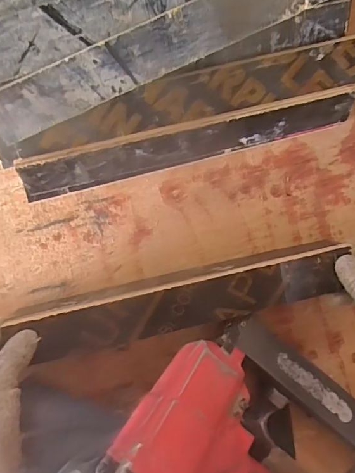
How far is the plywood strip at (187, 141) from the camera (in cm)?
42.9
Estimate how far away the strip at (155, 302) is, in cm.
41.7
